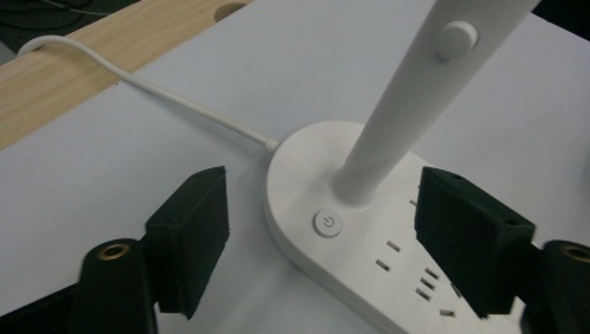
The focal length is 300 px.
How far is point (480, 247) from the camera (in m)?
0.074
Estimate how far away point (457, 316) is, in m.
0.152
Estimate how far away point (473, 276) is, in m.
0.077
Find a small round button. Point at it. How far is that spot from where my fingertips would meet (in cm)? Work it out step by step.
Where the fingertips would meet: pixel (320, 187), depth ≈ 11.4 cm
Small round button: pixel (329, 224), depth ≈ 16.4 cm
Forward = object depth − fingertip depth = 16.4 − 11.4 = 5.0 cm
Right of the fingertips ≈ 0.9 cm
Down from the fingertips ≈ 2.4 cm
Straight-line distance = √(forward² + right² + down²) = √(5.0² + 0.9² + 2.4²) = 5.6 cm
